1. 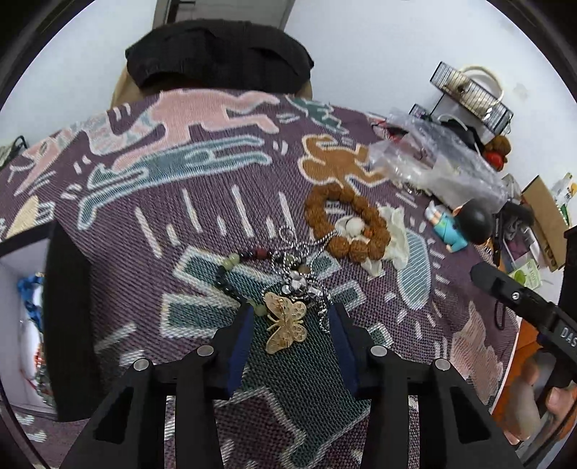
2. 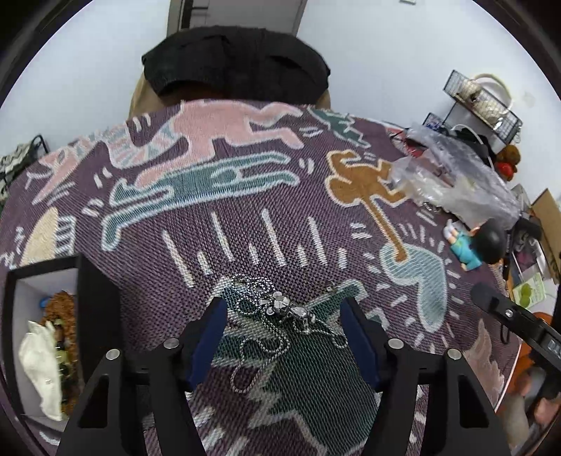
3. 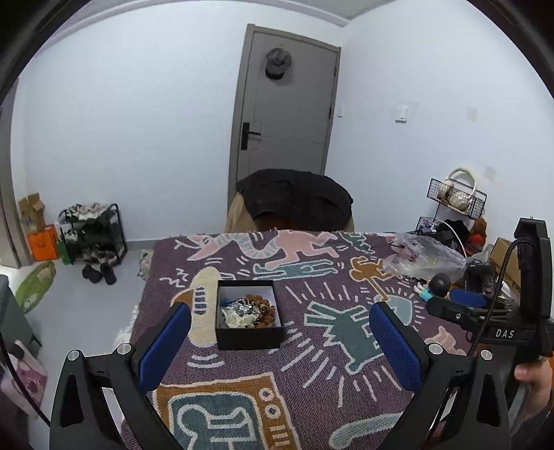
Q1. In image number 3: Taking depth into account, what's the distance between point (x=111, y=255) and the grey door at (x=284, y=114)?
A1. Approximately 189.8 centimeters.

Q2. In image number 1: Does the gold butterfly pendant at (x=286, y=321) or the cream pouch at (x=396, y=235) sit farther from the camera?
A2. The cream pouch.

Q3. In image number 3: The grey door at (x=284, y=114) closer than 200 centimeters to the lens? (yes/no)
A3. Yes.

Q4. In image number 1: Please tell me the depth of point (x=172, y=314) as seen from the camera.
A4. Approximately 13.1 centimeters.

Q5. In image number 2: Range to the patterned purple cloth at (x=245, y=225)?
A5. Approximately 19.5 centimeters.

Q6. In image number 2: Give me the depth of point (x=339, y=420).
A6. Approximately 11.7 centimeters.

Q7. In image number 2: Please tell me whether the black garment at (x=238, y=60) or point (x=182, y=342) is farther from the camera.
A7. The black garment at (x=238, y=60).

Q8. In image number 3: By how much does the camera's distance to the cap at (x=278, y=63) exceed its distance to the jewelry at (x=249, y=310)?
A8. Approximately 87.0 centimeters.

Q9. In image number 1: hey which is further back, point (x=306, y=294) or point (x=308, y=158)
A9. Point (x=308, y=158).

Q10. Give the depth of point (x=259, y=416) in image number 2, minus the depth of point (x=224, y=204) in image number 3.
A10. -171.6 centimeters.

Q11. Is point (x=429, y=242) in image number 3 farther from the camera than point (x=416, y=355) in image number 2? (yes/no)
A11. Yes.

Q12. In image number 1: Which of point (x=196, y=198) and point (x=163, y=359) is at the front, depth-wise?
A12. Point (x=163, y=359).

